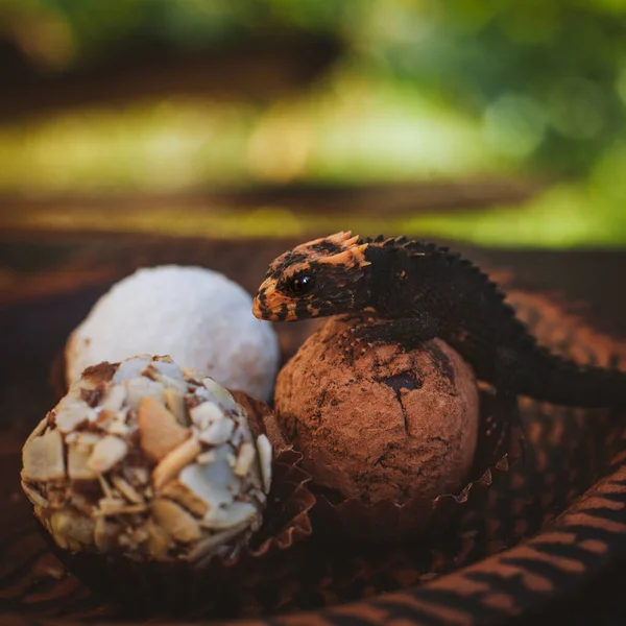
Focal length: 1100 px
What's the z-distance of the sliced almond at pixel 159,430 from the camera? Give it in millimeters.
158 mm

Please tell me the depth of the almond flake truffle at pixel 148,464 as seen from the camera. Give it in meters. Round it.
0.16 m

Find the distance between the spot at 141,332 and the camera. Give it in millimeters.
208 mm

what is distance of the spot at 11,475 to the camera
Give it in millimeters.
210 mm

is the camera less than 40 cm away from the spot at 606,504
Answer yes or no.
yes

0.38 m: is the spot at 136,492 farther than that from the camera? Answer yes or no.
no

